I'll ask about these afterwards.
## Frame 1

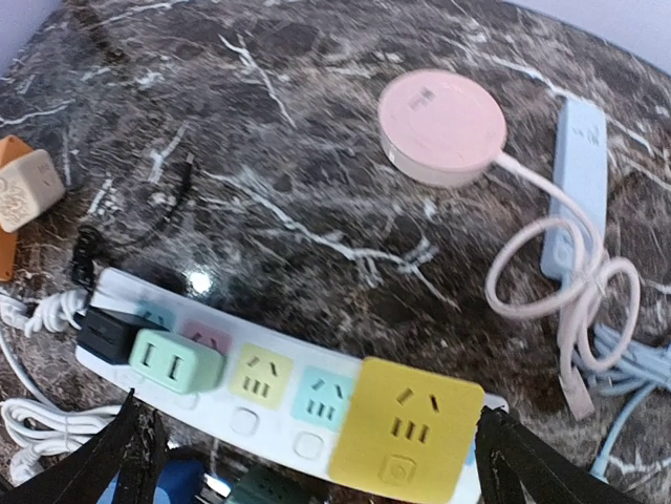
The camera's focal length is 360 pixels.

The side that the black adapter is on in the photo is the left.
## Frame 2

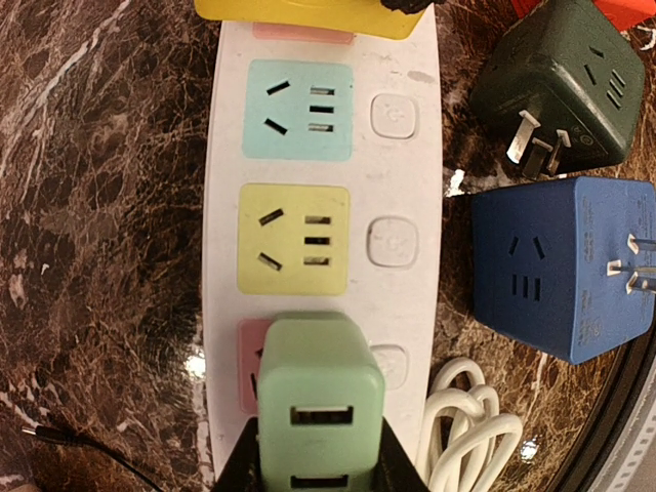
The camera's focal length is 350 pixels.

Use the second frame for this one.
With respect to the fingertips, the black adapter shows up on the right side of the frame.
